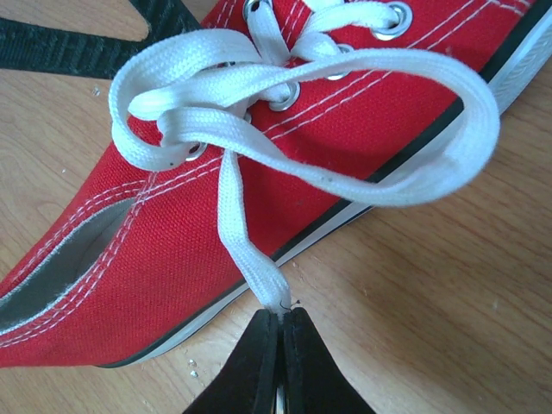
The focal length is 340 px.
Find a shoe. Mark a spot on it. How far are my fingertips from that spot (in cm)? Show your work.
Where the fingertips would meet: at (280, 326), depth ≈ 9.5 cm
Shoe: at (148, 254), depth ≈ 9.1 cm
Forward = object depth − fingertip depth = 9.1 − 9.5 = -0.4 cm
Right of the fingertips ≈ -3.6 cm
Down from the fingertips ≈ -2.1 cm
Straight-line distance = √(forward² + right² + down²) = √((-0.4)² + (-3.6)² + (-2.1)²) = 4.2 cm
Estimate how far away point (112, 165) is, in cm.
9.1
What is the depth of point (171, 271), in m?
0.096
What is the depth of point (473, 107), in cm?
7.3
